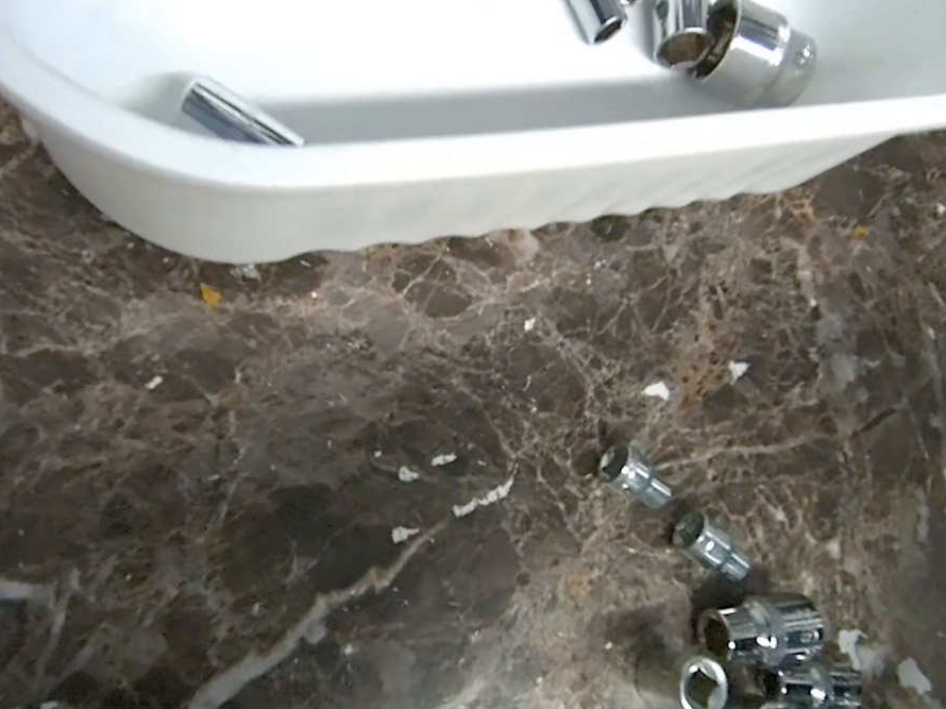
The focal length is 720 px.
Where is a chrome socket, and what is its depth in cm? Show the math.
Pixel: (705, 538)
Edge pixels: (676, 520), (748, 574)
Apparent span = √((748 - 676)² + (574 - 520)²) = 90 px
Real span ≈ 2.3 cm
Depth = focal length × real span / apparent span = 720 × 2.3 / 90 = 18.4 cm
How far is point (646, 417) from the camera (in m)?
0.194
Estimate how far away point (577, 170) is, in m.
0.130
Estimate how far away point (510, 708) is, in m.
0.167
